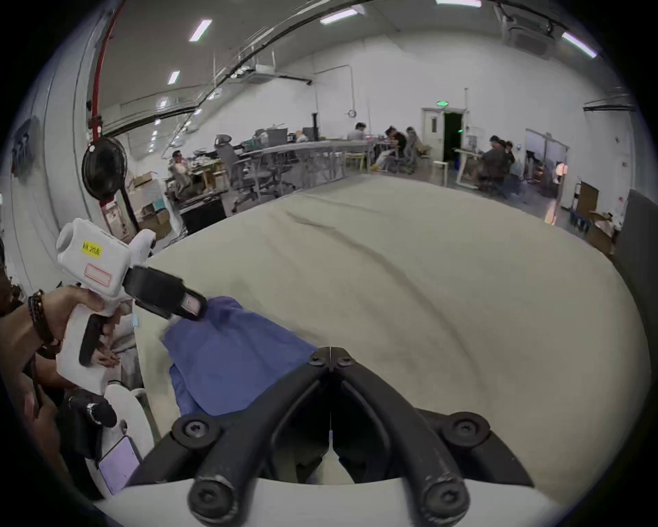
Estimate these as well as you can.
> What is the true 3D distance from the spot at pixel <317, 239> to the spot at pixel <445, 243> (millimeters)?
337
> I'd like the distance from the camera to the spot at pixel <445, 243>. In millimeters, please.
449
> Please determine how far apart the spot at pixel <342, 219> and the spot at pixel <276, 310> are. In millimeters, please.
387
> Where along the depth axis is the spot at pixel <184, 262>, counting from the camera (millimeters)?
453
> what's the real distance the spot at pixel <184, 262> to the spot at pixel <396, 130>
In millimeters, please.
4869
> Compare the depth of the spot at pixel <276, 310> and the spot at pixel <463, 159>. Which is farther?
spot at pixel <463, 159>
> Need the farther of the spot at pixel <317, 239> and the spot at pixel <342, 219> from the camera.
spot at pixel <342, 219>
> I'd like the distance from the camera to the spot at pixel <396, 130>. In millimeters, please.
3669
